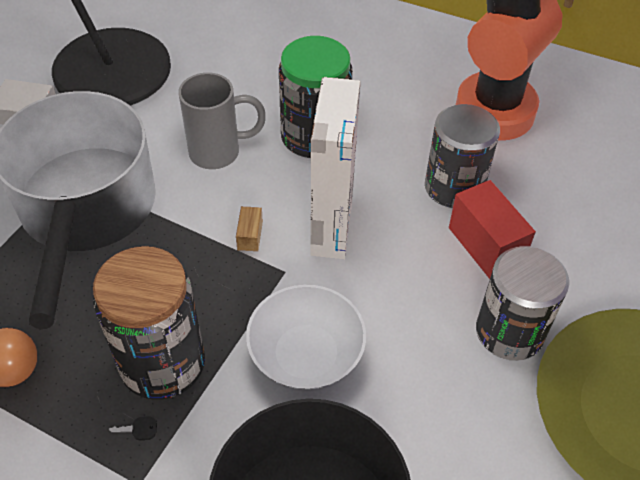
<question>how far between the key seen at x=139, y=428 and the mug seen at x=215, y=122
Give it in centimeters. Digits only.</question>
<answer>36.6</answer>
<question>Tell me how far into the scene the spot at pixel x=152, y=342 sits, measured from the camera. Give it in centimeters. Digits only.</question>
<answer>71.7</answer>
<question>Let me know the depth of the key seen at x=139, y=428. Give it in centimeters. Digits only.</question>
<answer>78.6</answer>
